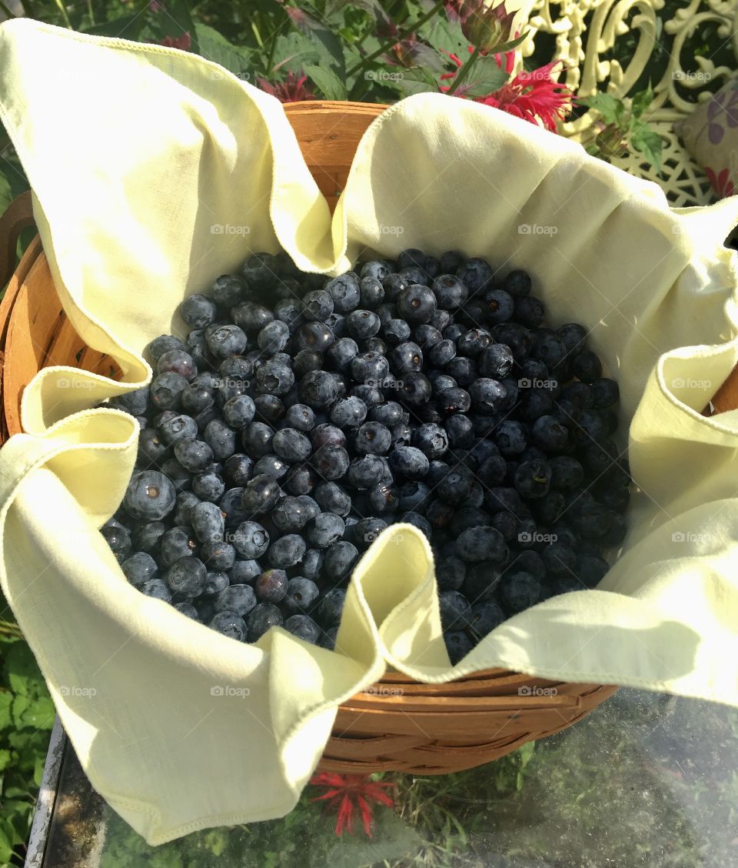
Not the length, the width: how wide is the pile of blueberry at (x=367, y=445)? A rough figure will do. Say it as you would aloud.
one hundred eighty-four millimetres
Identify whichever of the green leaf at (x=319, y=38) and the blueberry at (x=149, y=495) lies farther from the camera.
the green leaf
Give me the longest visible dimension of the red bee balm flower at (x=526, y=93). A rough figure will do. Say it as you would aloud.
fifty-seven millimetres
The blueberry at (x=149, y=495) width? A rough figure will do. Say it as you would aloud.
nineteen millimetres
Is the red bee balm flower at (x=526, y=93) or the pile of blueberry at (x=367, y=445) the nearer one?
the pile of blueberry
